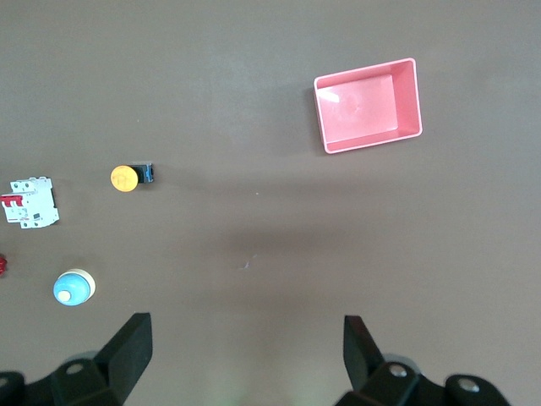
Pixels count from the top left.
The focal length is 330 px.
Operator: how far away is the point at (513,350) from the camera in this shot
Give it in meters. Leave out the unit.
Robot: 0.642
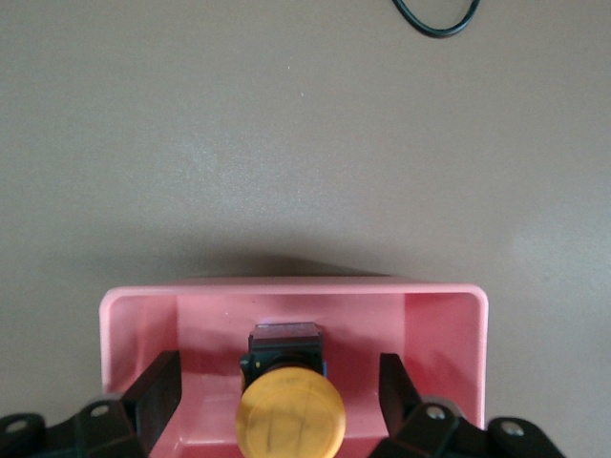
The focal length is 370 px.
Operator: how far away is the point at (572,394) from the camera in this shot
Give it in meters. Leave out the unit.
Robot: 0.225
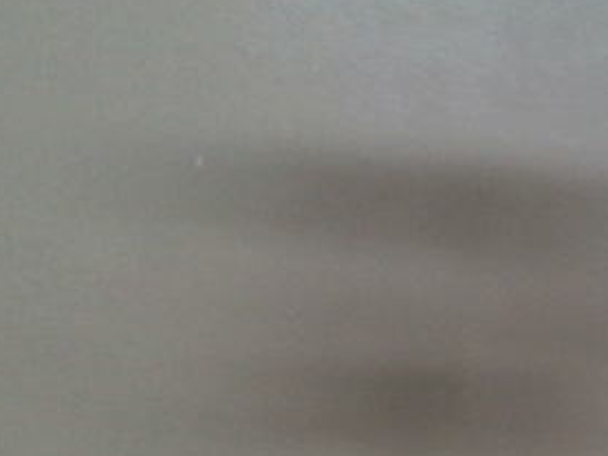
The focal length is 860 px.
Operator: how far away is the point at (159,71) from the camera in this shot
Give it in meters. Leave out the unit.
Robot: 0.343
